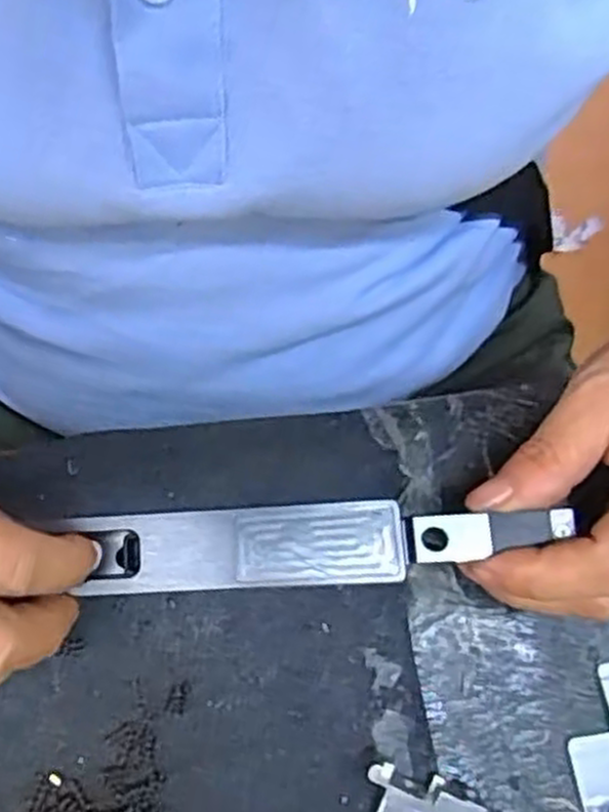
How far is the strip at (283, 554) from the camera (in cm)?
25.3
